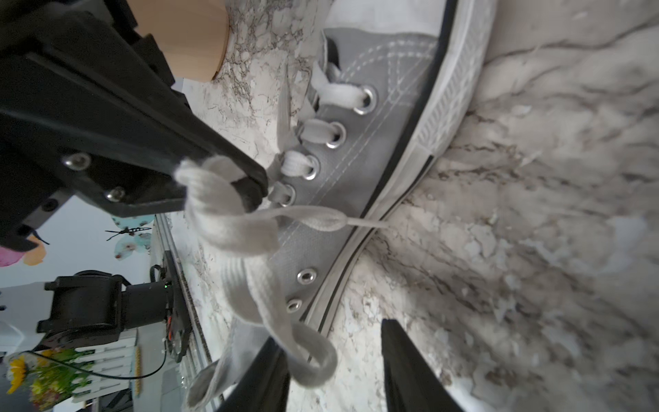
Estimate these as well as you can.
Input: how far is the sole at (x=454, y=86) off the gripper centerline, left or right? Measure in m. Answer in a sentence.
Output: The lateral shift required before the jaws line up with the sole at (x=454, y=86) is 0.044 metres right.
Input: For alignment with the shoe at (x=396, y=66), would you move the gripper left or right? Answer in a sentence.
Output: The side of the gripper that the shoe at (x=396, y=66) is on is the right.
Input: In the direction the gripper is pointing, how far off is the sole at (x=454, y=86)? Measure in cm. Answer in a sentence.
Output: For the fingertips to be even with the sole at (x=454, y=86), the arm must advance 3.0 centimetres.
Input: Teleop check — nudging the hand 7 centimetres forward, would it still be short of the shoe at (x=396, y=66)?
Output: Nope.
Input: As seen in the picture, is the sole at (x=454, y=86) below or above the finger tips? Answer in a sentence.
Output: The sole at (x=454, y=86) appears above the finger tips in the picture.
